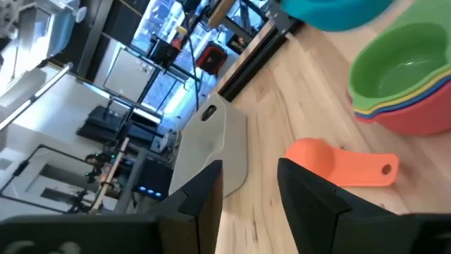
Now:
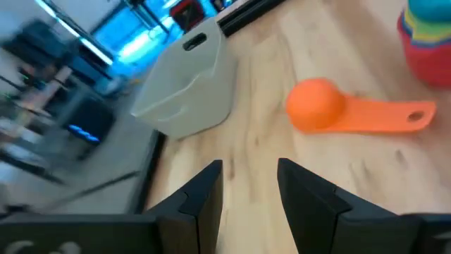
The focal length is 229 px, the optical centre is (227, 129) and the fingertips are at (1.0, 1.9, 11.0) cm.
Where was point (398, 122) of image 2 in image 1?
[375, 175]
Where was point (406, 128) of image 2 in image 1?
[382, 182]
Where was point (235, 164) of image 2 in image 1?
[256, 225]
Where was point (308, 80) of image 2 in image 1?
[303, 135]
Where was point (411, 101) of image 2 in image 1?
[381, 155]
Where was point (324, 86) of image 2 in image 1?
[315, 139]
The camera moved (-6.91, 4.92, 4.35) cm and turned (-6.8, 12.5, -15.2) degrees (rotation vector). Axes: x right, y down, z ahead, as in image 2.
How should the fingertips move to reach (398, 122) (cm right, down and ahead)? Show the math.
Match in image 1: (375, 175)
Lens distortion: small
With the camera's turn undone = (375, 175) rotated by (6.8, -12.5, 15.2) degrees = (299, 171)
Parallax in x = 299 - 398 = -99 px
Pixels from centre = 299 - 227 = 72 px
Depth = (focal length × move right - pixels from centre × move ahead) / parallax = (229 × (-6.91) - 72 × 4.35) / (-99) = (-1582.39 - 313.2) / (-99) = -1895.59 / (-99) = 19.1 cm
Right of the camera = (x - centre x) × depth / focal length = (398 - 227) × 19.1 / 229 = 14.3 cm
Down from the camera = (y - centre y) × depth / focal length = (122 - 129) × 19.1 / 229 = -0.6 cm
Offset = (right, down, depth) - fingertips = (14.3, -0.6, 19.1) - (1.0, 1.9, 11.0) = (13.3, -2.5, 8.1) cm
Between the fingers? no
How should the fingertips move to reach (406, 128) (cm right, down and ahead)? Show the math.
Match in image 1: (382, 182)
Lens distortion: small
With the camera's turn undone = (382, 182) rotated by (6.8, -12.5, 15.2) degrees = (302, 178)
Parallax in x = 302 - 406 = -104 px
Pixels from centre = 302 - 227 = 75 px
Depth = (focal length × move right - pixels from centre × move ahead) / parallax = (229 × (-6.91) - 75 × 4.35) / (-104) = (-1582.39 - 326.25) / (-104) = -1908.64 / (-104) = 18.4 cm
Right of the camera ≈ 14.6 cm
Down from the camera ≈ -0.1 cm
Offset = (right, down, depth) - fingertips = (14.6, -0.1, 18.4) - (1.0, 1.9, 11.0) = (13.6, -2.0, 7.4) cm
Between the fingers? no
